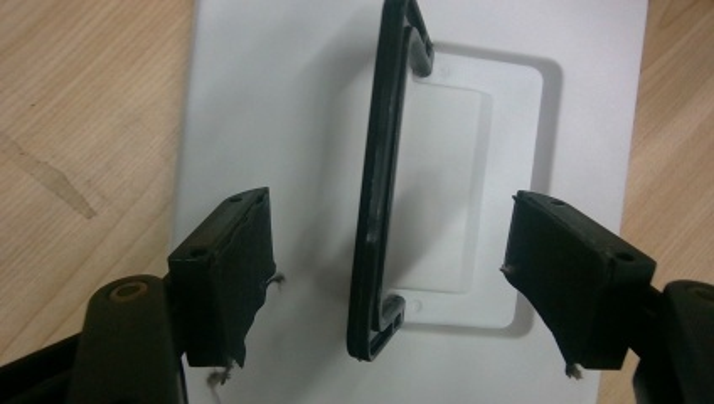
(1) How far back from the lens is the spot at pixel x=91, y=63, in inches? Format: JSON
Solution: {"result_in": 6.3}
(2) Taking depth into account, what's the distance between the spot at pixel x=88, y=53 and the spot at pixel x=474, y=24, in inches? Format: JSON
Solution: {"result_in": 6.5}
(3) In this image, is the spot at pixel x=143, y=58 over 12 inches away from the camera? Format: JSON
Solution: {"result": false}
